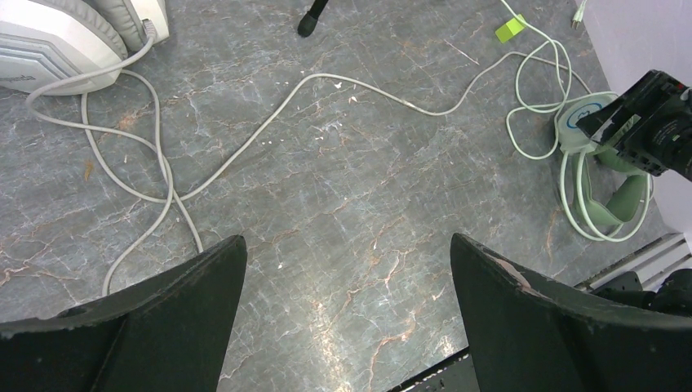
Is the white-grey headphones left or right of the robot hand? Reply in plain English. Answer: Hmm, left.
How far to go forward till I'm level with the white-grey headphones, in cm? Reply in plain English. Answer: Around 16.0 centimetres forward.
